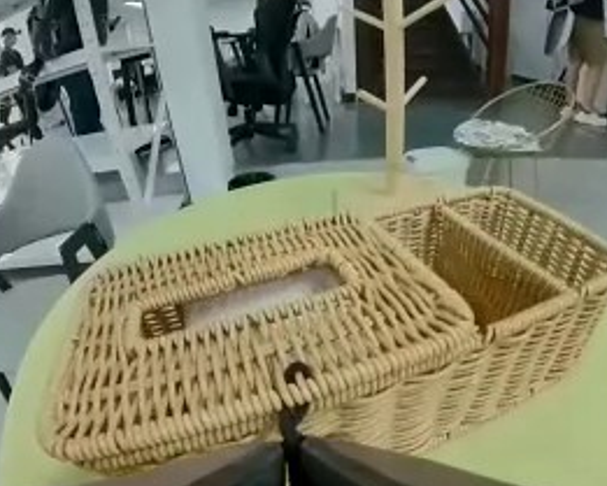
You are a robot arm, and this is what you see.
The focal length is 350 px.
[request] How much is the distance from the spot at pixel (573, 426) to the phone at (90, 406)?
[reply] I don't see a phone.
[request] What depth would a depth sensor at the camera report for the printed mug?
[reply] I don't see the printed mug anywhere in the frame.
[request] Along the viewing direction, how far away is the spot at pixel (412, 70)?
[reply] 11.2 ft.
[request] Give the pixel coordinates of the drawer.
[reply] I can't spot any drawer.
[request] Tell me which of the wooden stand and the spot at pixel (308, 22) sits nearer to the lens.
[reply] The wooden stand.
